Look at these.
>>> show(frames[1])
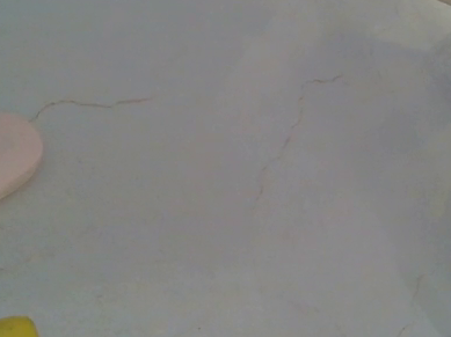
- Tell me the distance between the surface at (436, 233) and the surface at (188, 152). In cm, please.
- Approximately 25.6 centimeters.
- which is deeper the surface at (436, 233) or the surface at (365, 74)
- the surface at (365, 74)
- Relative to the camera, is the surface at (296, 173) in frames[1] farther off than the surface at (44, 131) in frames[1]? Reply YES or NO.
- YES.
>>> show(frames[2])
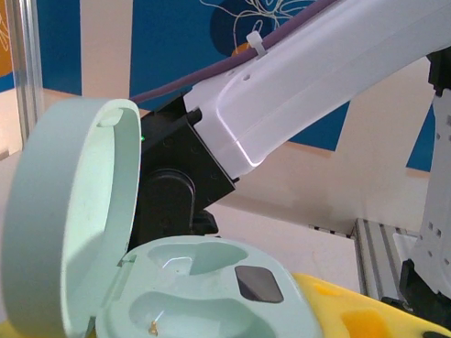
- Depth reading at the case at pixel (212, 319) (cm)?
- Roughly 7.4 centimeters.
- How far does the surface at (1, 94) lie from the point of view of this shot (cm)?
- 70.3 centimeters, roughly.
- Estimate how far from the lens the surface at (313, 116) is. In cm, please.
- Estimated at 22.5 centimeters.
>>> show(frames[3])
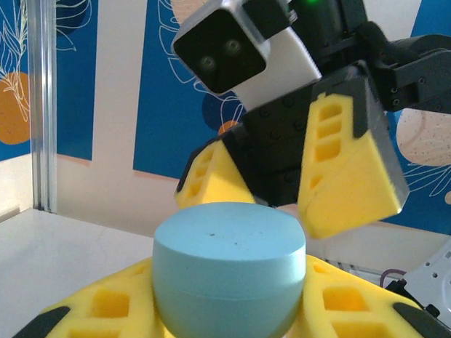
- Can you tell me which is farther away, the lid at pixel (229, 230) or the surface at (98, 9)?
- Farther: the surface at (98, 9)
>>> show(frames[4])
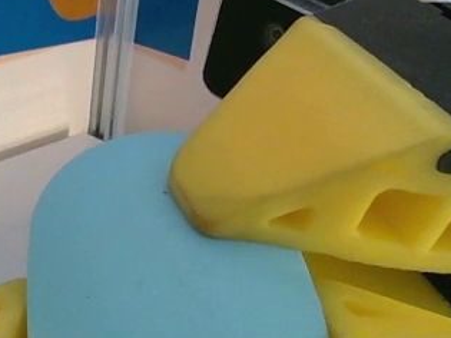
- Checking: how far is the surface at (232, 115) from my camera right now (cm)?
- I'd estimate 8.6 centimeters.
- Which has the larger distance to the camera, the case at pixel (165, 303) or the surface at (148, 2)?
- Farther: the surface at (148, 2)
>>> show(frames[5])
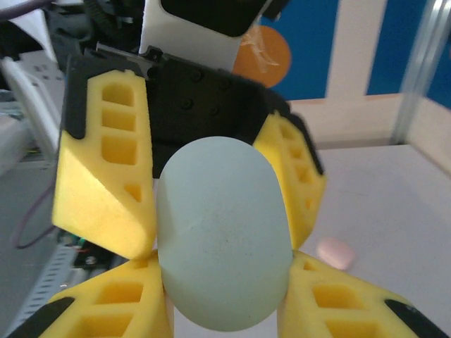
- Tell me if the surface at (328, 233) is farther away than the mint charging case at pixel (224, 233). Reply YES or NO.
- YES.
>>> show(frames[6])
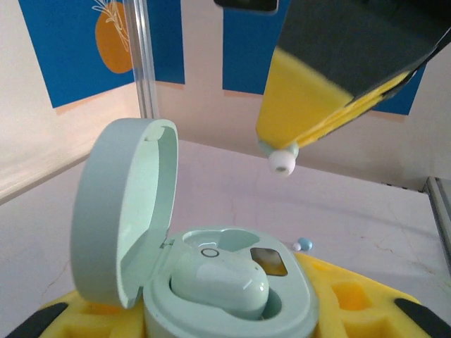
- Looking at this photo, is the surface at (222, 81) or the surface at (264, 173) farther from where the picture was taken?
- The surface at (222, 81) sits farther back.
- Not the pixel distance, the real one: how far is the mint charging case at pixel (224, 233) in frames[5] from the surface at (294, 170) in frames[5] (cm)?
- About 5.3 centimeters apart.
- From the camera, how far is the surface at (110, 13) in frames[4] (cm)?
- Its depth is about 76.3 centimeters.
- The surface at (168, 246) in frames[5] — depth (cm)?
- I'd say 7.7 centimeters.
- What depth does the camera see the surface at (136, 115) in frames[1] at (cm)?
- 33.0 centimeters.
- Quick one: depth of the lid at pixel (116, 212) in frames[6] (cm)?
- 4.4 centimeters from the camera.
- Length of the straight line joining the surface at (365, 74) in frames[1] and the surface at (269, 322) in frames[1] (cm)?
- Just about 31.7 centimeters.
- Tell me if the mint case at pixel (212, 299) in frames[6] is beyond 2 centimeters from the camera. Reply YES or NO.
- YES.
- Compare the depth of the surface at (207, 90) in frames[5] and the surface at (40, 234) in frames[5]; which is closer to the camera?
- Looks like the surface at (207, 90) in frames[5].
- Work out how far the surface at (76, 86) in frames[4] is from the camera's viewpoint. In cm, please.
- 78.4 centimeters or so.
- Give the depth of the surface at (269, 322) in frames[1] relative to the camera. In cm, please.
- Approximately 29.7 centimeters.
